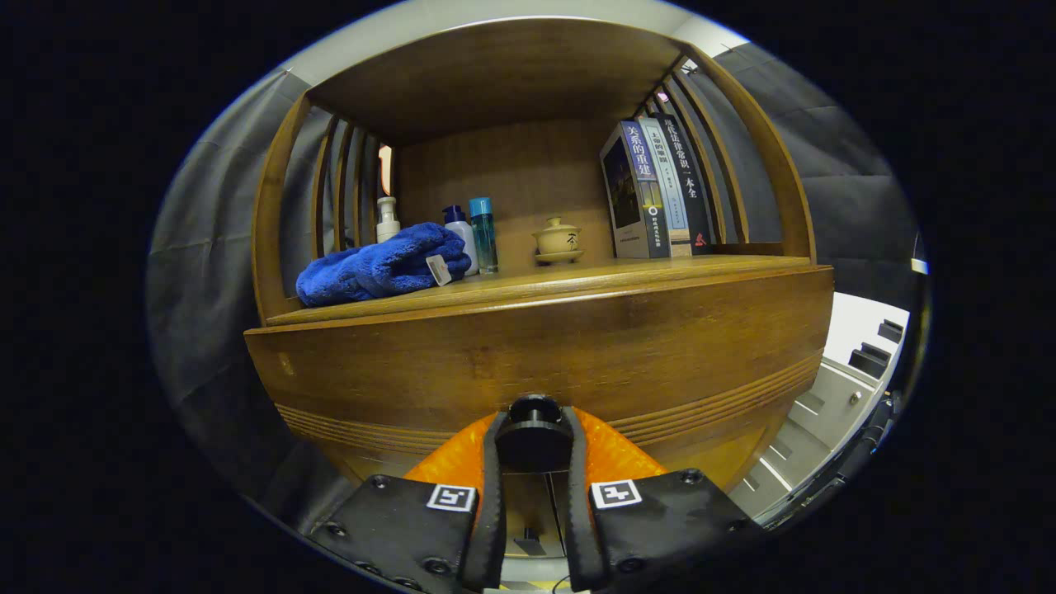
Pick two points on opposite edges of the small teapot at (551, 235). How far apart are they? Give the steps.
Physical span ≈ 7.8 cm
Opposite edges: (534, 238), (580, 231)
Span in the image = √((580 − 534)² + (238 − 231)²) = 47 px
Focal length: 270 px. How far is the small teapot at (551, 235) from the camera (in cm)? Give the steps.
Distance from the camera = focal length × physical span ÷ span in the image = 270 × 7.8 ÷ 47 = 44.8 cm
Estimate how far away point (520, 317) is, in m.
0.161
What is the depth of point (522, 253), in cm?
52.9
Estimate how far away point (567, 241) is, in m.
0.429
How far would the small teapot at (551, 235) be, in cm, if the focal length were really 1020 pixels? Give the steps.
Distance from the camera = focal length × physical span ÷ span in the image = 1020 × 7.8 ÷ 47 = 169.3 cm
